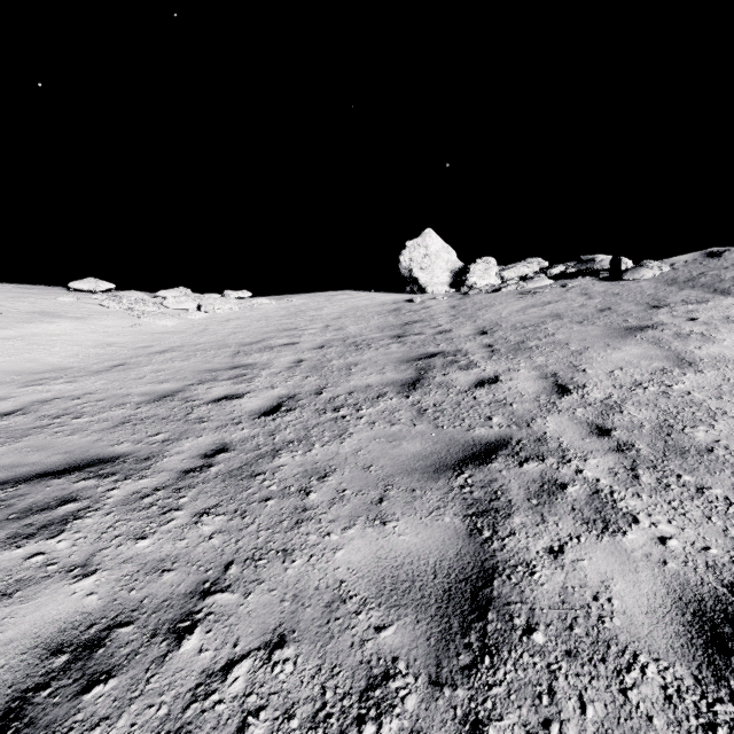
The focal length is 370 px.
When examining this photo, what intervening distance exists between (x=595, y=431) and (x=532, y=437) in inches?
26.6

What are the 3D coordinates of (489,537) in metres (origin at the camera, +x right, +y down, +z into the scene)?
(0.80, 1.12, 2.41)

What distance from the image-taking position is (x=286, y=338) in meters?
10.7

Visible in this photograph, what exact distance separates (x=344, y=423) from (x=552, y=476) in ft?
7.99

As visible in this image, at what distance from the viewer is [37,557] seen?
2.48 meters

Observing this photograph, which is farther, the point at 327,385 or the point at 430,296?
the point at 430,296

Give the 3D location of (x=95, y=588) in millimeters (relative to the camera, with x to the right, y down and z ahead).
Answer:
(-1634, 1337, 2211)

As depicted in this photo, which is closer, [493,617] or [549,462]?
[493,617]

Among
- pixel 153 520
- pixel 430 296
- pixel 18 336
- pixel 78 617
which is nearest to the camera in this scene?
pixel 78 617

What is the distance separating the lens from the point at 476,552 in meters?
2.29

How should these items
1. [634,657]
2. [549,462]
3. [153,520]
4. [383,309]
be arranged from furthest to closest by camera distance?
[383,309], [549,462], [153,520], [634,657]

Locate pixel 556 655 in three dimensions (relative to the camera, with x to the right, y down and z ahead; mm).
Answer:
(853, 1296, 1649)

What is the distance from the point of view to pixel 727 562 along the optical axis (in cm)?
209

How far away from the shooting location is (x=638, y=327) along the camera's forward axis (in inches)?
294

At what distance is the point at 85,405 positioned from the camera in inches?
230

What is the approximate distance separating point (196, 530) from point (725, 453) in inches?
175

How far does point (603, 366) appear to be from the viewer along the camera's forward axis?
5.73 meters

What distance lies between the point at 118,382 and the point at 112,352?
334 centimetres

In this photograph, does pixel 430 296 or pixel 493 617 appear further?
pixel 430 296

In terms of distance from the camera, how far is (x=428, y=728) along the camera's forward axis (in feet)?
4.64

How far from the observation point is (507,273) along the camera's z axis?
53.9ft

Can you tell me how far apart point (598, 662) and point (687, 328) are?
773 centimetres

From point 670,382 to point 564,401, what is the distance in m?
1.59
